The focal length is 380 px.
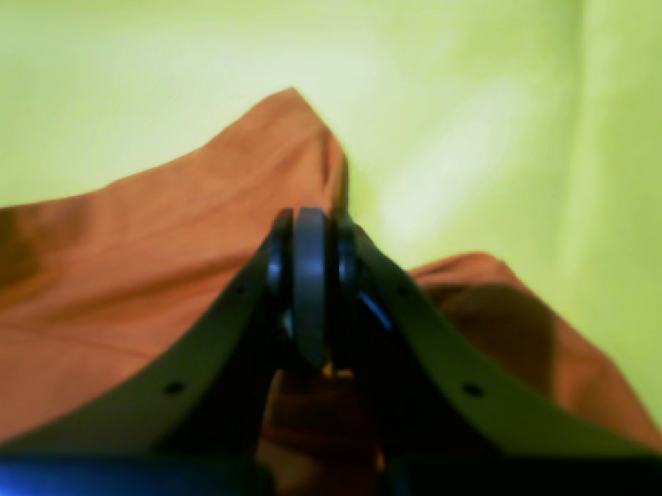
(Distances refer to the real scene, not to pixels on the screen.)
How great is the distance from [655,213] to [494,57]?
7.8 centimetres

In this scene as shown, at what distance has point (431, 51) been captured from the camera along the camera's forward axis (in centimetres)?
14.3

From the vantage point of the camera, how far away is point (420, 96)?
14.0 centimetres

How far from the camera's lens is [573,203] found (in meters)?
0.132

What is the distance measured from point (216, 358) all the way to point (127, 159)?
0.109 m

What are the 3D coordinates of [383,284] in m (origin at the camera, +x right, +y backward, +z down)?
(0.011, -0.084, 0.008)

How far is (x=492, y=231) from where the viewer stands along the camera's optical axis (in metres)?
0.132

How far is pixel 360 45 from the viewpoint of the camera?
0.144 metres

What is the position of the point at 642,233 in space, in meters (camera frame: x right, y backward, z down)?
(0.105, -0.129, -0.005)

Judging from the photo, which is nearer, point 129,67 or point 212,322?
point 212,322

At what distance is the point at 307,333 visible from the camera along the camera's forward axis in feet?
0.301

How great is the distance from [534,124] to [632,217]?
0.045m

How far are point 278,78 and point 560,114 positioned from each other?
0.339 feet

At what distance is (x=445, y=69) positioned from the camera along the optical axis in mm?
141

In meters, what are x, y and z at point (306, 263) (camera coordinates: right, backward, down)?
(-0.006, -0.090, 0.004)

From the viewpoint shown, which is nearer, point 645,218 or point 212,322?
point 212,322

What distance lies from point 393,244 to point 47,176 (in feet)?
0.432

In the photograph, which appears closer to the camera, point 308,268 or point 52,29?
point 308,268

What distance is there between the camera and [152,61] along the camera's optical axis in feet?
0.477

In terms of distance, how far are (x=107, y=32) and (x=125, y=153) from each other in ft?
0.171

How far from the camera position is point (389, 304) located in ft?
0.256
